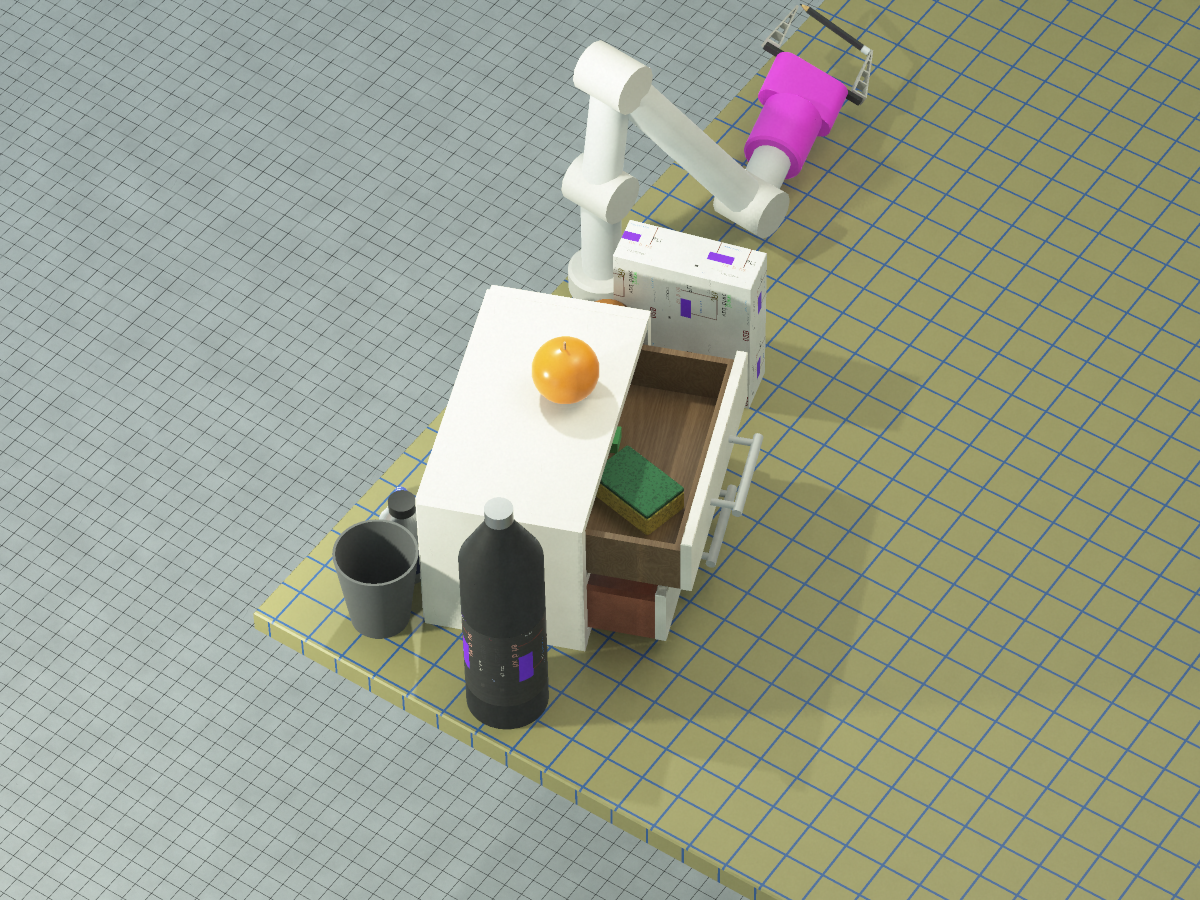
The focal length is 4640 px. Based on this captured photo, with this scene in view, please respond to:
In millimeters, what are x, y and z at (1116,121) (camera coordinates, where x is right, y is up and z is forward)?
(609, 387, 5470)

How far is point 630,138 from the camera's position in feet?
21.639

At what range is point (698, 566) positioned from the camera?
489.7 centimetres

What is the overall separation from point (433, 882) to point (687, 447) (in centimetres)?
97.4

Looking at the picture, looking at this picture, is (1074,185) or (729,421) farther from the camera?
(1074,185)

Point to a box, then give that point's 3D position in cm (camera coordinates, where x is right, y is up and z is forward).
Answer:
(696, 293), at (10.5, 17.1, 507.0)

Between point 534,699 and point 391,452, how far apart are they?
1.382 meters

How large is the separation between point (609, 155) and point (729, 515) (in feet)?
1.415

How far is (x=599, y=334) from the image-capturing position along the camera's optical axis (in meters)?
4.994

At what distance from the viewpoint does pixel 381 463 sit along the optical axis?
20.361ft

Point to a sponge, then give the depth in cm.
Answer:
[639,490], 492.3 cm

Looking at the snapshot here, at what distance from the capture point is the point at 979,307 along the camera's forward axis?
528.0 cm

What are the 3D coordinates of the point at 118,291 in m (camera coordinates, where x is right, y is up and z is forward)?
(-0.666, 0.219, 6.417)

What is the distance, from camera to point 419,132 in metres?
6.609

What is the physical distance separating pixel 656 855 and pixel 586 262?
0.893m

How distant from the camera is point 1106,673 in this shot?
194.28 inches

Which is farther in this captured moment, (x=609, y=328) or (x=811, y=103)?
(x=811, y=103)

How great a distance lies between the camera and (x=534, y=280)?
21.061 ft

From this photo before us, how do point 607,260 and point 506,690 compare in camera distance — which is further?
point 607,260
